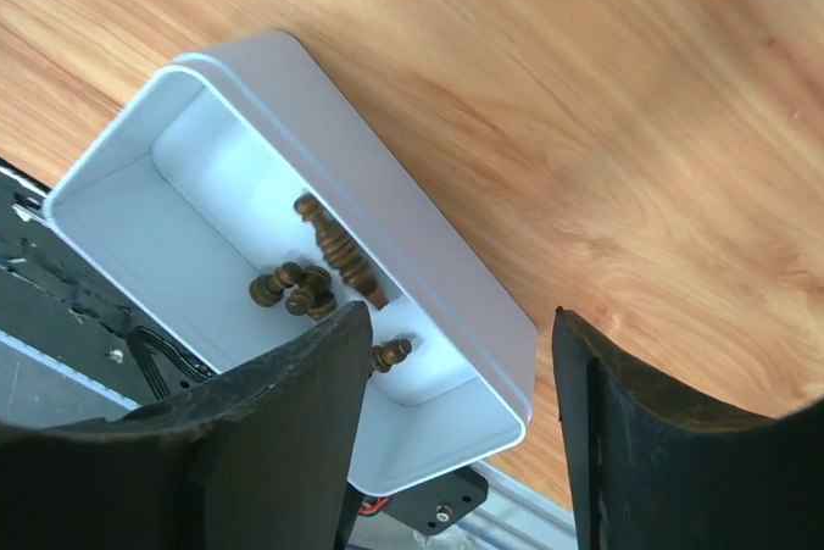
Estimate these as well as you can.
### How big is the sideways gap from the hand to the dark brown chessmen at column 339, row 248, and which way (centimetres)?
5.8 centimetres to the left

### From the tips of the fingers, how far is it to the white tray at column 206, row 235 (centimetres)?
around 16.2 centimetres

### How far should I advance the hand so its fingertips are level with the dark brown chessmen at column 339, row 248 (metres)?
around 0.072 metres

